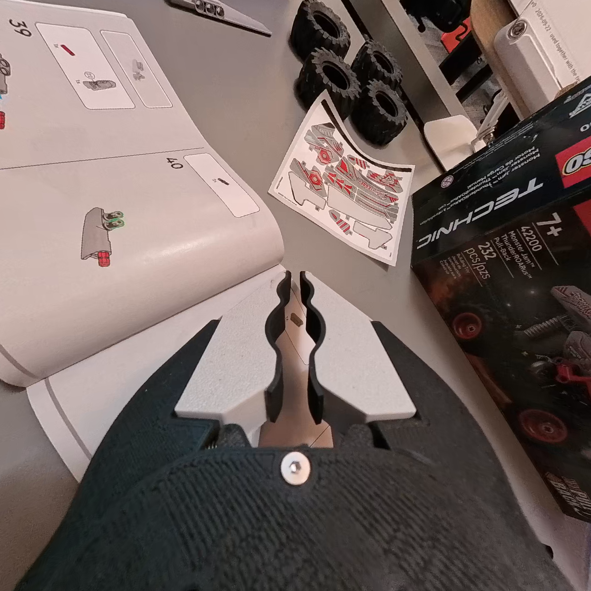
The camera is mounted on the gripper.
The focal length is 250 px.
What distance separates the spot at x=458, y=160 from the camera?
0.326m
Tell me how far into the scene the spot at x=532, y=25 sits, measured from the camera.
0.199m
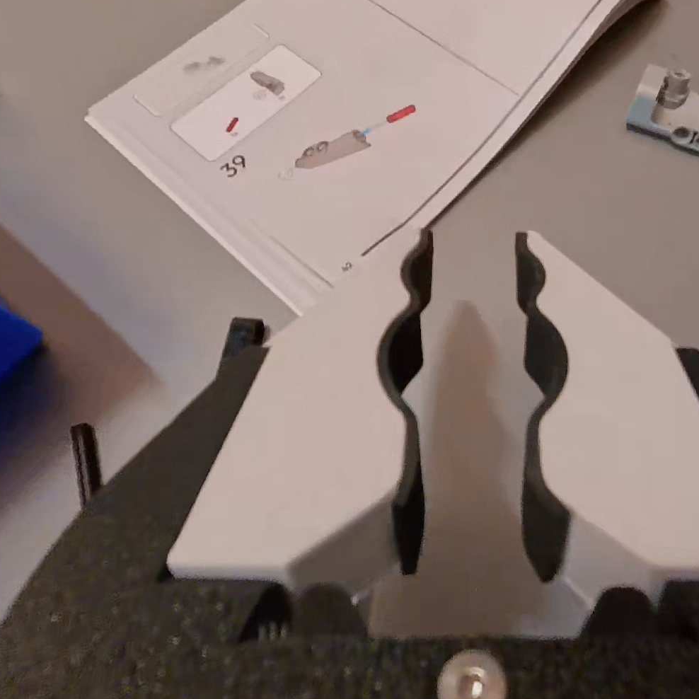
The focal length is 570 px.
What distance separates the spot at x=477, y=81 from the camera?
0.194m
Tell me how far into the scene the spot at x=220, y=433 sits, measured from the camera.
0.087m
